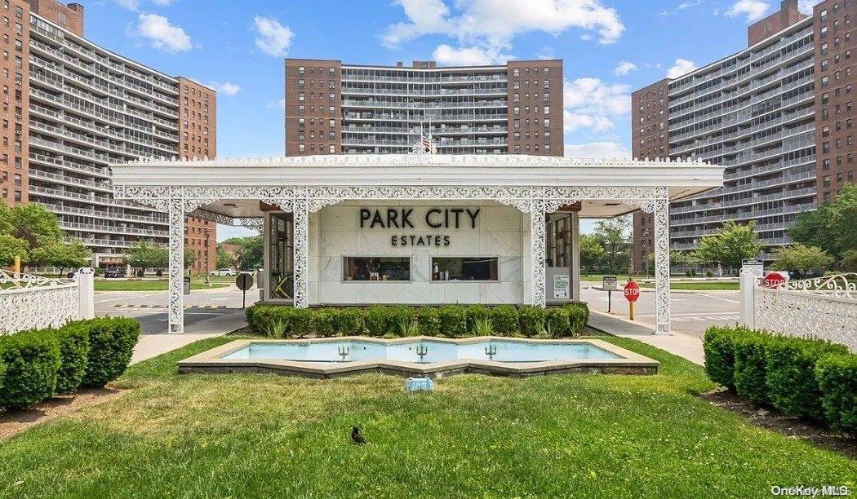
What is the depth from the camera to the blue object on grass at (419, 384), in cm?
741.0
